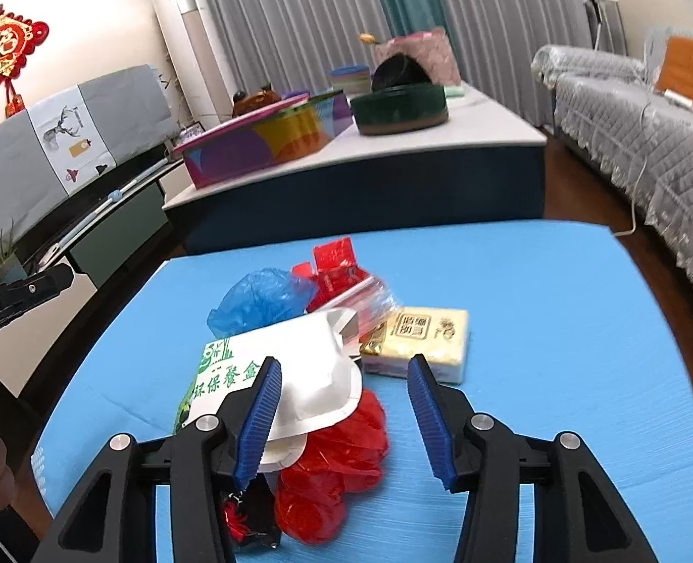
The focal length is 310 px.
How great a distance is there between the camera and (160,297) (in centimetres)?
40.8

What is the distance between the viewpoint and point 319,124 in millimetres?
413

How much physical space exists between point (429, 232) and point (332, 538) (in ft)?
1.049

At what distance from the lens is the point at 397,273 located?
0.310m

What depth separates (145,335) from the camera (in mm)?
346

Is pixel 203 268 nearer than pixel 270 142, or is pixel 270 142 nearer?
pixel 270 142

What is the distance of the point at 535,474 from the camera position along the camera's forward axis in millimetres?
60

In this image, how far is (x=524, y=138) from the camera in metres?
0.279

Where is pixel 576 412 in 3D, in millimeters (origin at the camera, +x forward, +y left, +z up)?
(148, -151, -84)

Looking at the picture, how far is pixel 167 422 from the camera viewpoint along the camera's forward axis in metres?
0.229

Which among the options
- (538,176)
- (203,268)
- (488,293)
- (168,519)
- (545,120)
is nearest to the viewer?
(168,519)

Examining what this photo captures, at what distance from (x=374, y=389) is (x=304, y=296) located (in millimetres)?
84

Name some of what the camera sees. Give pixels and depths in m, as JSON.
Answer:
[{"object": "black-and-red wrapper", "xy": [247, 518], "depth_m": 0.134}, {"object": "white paper meal box", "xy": [303, 362], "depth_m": 0.136}, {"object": "yellow tissue pack", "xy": [424, 341], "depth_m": 0.202}, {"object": "crumpled red plastic bag", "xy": [338, 467], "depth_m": 0.122}, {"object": "blue plastic bag", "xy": [257, 300], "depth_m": 0.210}, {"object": "red wrapper", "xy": [338, 270], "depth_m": 0.245}]

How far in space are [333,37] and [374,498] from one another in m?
2.305

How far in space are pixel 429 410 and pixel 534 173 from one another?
31.9 cm

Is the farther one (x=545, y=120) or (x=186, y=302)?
(x=545, y=120)

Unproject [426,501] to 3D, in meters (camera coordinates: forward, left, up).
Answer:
(0.141, -0.046, -0.126)

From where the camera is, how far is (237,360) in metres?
0.153
